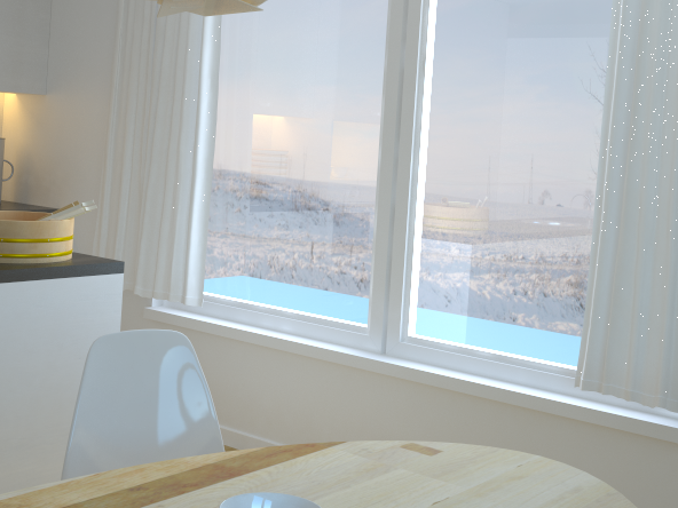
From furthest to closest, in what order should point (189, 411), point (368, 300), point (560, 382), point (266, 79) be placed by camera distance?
1. point (266, 79)
2. point (368, 300)
3. point (560, 382)
4. point (189, 411)

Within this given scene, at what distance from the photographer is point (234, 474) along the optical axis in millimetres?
2120

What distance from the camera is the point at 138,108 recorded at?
4.92 meters

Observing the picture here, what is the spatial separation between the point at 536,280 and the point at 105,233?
232 centimetres

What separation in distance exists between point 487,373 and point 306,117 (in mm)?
1396

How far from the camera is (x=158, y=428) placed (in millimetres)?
2644

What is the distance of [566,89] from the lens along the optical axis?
144 inches

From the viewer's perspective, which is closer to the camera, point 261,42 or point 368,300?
point 368,300

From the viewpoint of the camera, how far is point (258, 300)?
185 inches

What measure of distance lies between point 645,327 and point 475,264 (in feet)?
2.69

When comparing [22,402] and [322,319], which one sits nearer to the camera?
[22,402]

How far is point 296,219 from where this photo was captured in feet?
14.9

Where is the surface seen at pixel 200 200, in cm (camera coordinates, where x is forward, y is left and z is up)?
(470, 63, 25)

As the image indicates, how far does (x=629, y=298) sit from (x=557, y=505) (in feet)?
4.80

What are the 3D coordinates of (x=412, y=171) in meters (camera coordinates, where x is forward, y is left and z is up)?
(4.10, -0.30, 0.34)

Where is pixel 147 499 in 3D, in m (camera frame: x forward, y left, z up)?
(1.96, 0.35, -0.45)

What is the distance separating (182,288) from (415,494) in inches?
113

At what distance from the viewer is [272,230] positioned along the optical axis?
4630 mm

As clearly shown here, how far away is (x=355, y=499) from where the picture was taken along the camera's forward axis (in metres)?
2.01

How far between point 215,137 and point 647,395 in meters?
2.43

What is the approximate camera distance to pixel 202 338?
15.8 feet

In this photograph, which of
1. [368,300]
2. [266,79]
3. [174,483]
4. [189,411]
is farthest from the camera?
[266,79]

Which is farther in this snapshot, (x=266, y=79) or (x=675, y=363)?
(x=266, y=79)
